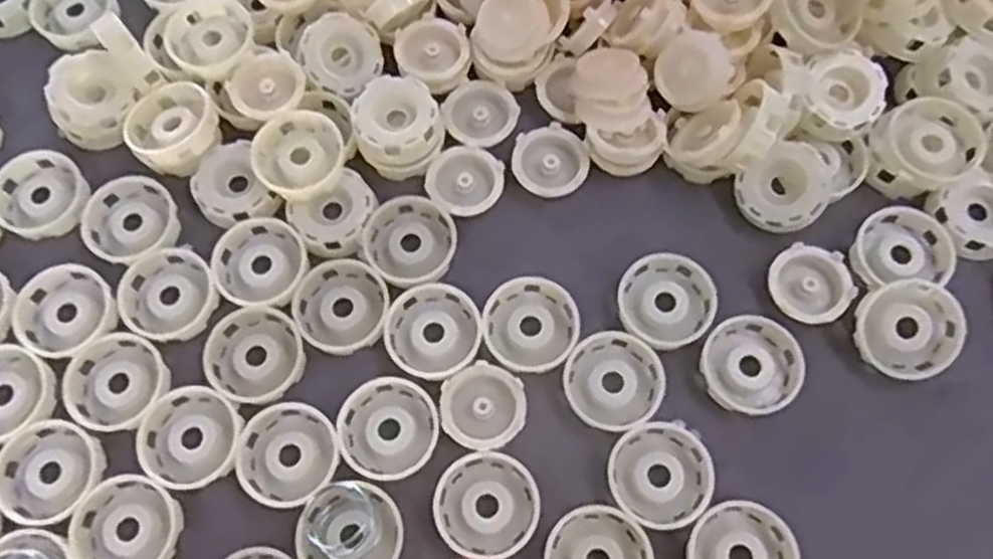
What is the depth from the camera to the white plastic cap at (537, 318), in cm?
52.0
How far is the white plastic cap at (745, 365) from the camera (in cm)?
51.0
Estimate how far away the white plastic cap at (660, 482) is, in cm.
48.5
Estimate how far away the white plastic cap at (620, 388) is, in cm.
50.6
